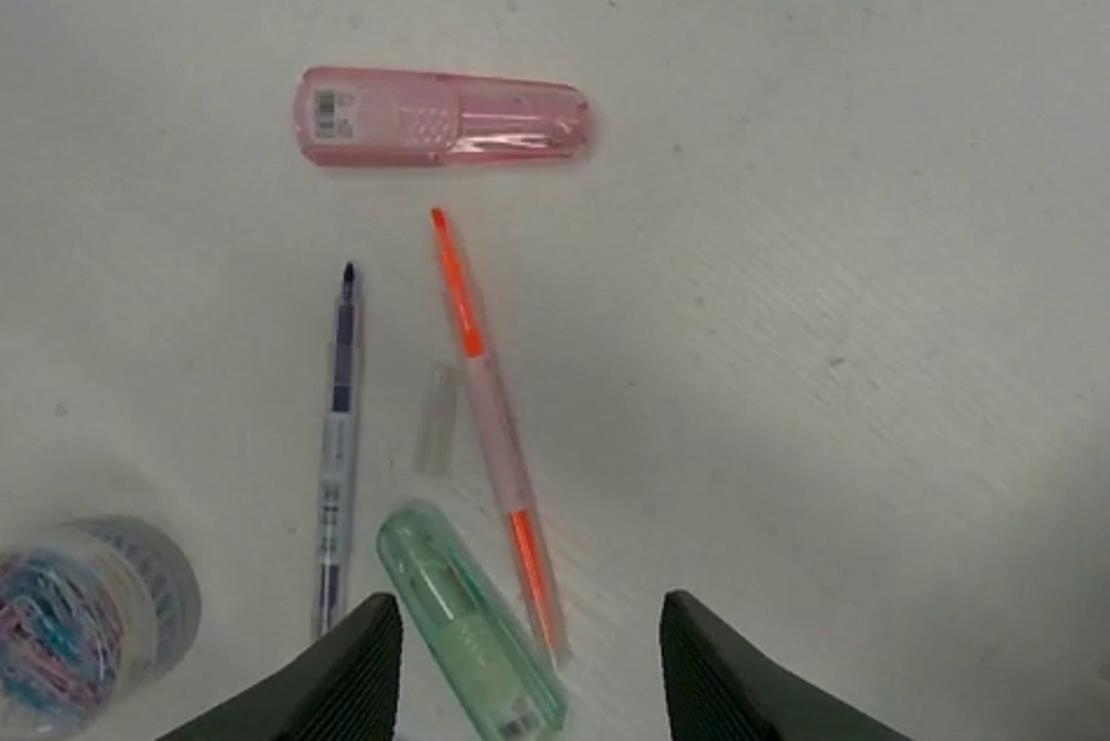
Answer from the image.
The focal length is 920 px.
1. Tell me the actual length of the pink case.
Looks like 8.4 cm.
2. will need to grip the pink case, how wide is it
Somewhere near 2.4 cm.
3. Judging from the image, how far is the pen at (487,391) from the pink case at (358,115)?
roughly 8.6 cm
4. What's the z-distance of the pink case from the camera?
It's 26.0 cm away.
5. Please report the distance between the lens and the pen at (487,391).
It's 27.7 cm away.
